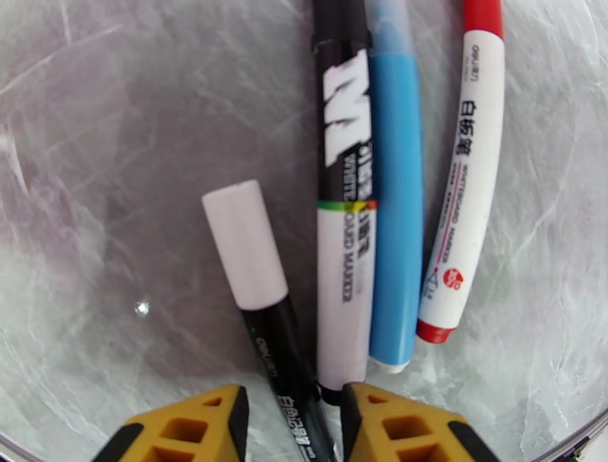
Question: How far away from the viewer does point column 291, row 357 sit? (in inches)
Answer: 3.5 inches

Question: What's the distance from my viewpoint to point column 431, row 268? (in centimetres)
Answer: 9.4 centimetres

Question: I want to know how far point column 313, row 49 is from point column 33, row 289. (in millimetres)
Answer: 123 millimetres

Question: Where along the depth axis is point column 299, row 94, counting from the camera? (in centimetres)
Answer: 8.4 centimetres

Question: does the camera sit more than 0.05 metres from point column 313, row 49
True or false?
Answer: True

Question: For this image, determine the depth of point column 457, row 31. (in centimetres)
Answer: 8.4 centimetres

